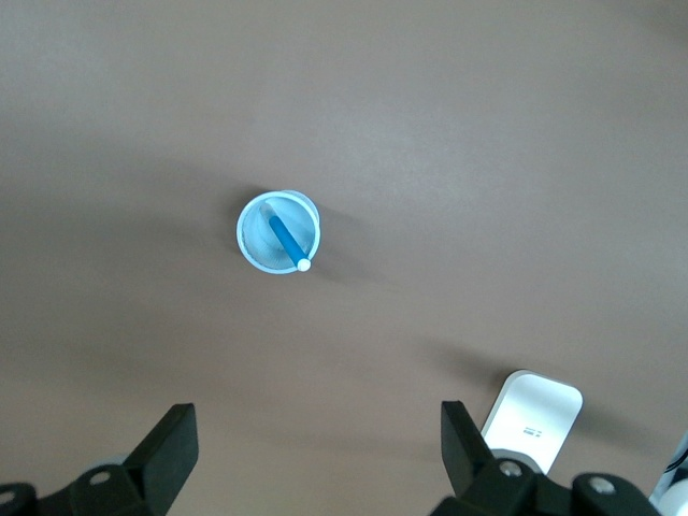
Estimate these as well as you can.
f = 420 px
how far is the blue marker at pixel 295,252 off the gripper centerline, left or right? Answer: 4.2 cm left.
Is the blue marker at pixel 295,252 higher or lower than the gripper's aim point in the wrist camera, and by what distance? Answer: The blue marker at pixel 295,252 is 3.5 cm up.
